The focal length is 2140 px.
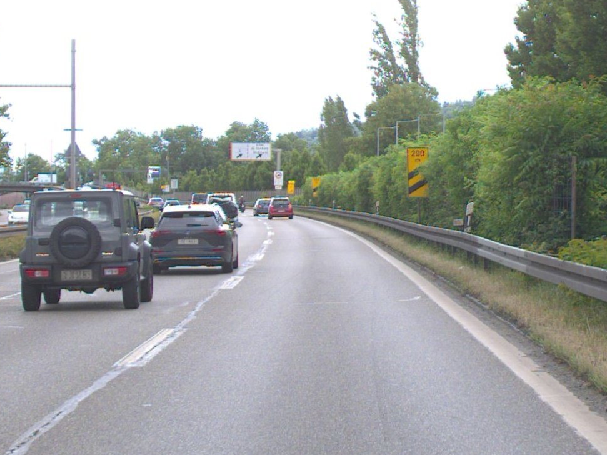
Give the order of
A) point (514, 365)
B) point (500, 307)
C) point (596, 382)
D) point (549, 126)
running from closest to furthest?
point (596, 382)
point (514, 365)
point (500, 307)
point (549, 126)

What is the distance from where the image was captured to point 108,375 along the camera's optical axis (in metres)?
18.3

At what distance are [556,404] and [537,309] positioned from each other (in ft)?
29.6

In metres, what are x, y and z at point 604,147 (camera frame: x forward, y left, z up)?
(31.92, -4.51, 1.18)

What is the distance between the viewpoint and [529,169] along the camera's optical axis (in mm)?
32868

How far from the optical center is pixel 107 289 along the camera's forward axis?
29.3 metres

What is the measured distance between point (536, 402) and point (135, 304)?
46.5ft

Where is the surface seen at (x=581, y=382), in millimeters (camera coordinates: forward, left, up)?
(17041, -2212, -1227)

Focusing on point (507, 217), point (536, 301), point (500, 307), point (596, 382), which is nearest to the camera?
point (596, 382)

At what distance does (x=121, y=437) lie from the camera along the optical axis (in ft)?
44.8

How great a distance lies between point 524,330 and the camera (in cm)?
2327

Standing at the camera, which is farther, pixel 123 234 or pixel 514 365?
pixel 123 234

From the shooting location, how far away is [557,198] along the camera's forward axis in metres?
31.9

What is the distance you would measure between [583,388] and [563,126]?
16.0 meters

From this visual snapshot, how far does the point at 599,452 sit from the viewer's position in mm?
12555

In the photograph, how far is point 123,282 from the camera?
2902cm

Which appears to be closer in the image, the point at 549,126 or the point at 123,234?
the point at 123,234

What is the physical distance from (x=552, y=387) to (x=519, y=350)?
3832mm

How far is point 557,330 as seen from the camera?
824 inches

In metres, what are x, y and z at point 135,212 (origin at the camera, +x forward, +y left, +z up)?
(29.20, 2.29, 0.20)

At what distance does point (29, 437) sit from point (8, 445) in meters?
0.34

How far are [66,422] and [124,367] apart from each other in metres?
4.43

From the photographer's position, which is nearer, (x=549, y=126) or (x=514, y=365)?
(x=514, y=365)
